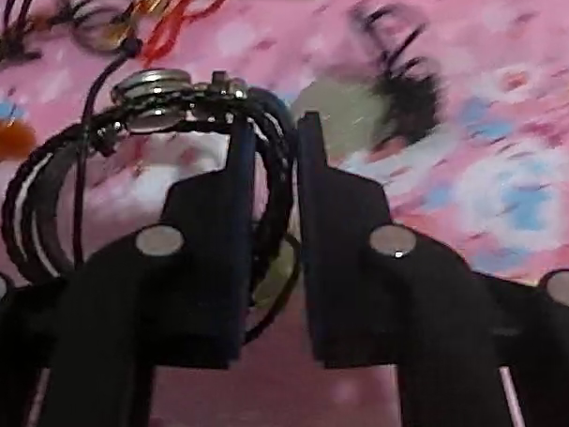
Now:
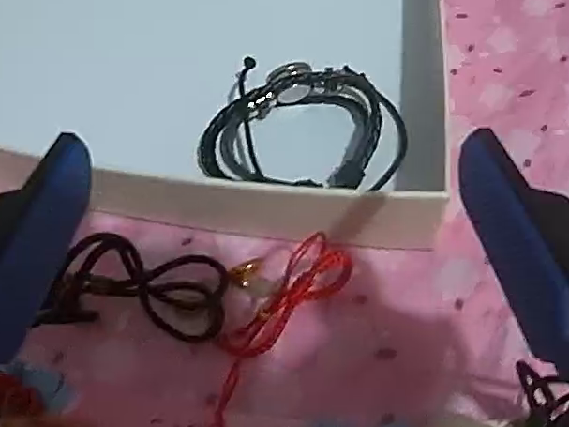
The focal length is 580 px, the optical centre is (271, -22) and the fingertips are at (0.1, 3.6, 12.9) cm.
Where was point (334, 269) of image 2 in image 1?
out of view
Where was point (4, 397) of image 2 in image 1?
out of view
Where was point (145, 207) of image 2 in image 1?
out of view
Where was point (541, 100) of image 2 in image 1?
out of view
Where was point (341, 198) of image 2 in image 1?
out of view
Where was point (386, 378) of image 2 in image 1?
[267, 61]
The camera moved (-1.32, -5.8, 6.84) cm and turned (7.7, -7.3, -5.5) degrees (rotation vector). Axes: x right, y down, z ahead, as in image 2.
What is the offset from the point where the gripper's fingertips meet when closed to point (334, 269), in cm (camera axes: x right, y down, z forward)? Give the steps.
Match in image 1: out of view, so can't triangulate
Depth by eye ≈ 17.3 cm
Right of the camera ≈ 2.1 cm
Down from the camera ≈ 9.6 cm
From the fingertips = (right, down, depth) - fingertips = (2.1, 9.6, 17.3) - (0.1, 3.6, 12.9) = (2.0, 6.0, 4.4) cm
Between the fingers? no
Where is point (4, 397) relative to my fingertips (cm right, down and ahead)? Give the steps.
Match in image 1: out of view, so can't triangulate
Depth by eye ≈ 12.8 cm
Right of the camera ≈ -8.2 cm
Down from the camera ≈ 12.8 cm
From the fingertips = (right, down, depth) - fingertips = (-8.2, 12.8, 12.8) - (0.1, 3.6, 12.9) = (-8.3, 9.2, -0.1) cm
Between the fingers? no
